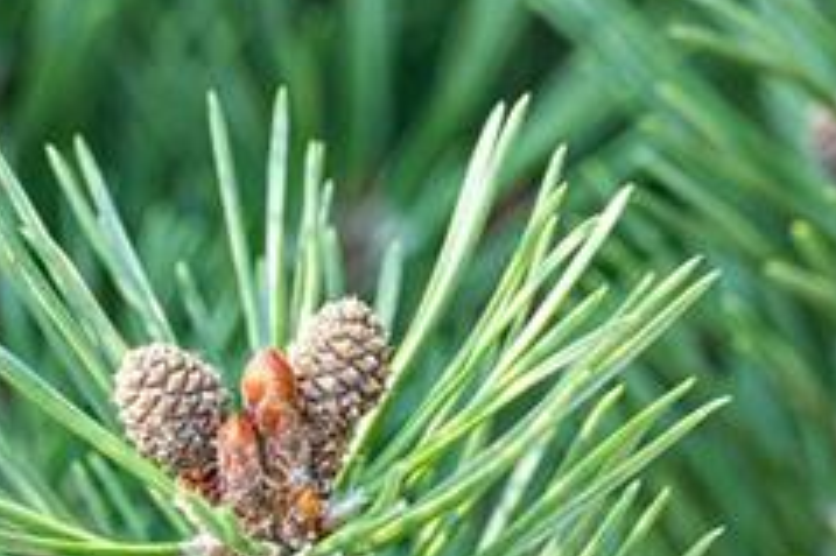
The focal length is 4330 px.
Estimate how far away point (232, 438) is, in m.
0.402
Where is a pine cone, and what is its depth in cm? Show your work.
Location: (341, 375)
Edges: (323, 480), (351, 298)
Size in the image = sqrt((351 - 323)^2 + (480 - 298)^2) = 184 px
Physical size ≈ 1.7 cm
Distance = focal length * physical size / size in the image = 4330 * 1.7 / 184 = 40.0 cm
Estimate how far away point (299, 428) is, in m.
0.403
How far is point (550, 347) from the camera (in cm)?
39.9
